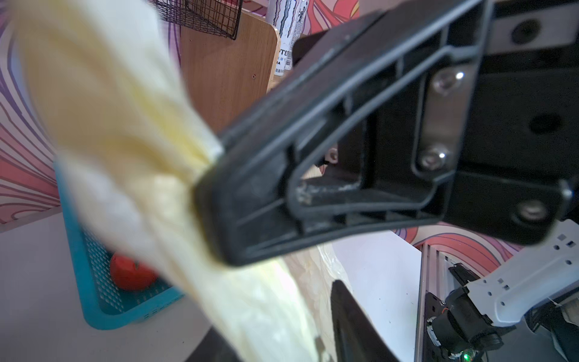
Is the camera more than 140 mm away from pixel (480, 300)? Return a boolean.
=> true
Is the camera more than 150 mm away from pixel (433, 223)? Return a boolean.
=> false
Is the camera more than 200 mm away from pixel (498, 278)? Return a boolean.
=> true
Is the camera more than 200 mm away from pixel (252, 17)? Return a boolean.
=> true
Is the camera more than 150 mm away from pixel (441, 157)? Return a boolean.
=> false
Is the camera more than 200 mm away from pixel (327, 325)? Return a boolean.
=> false
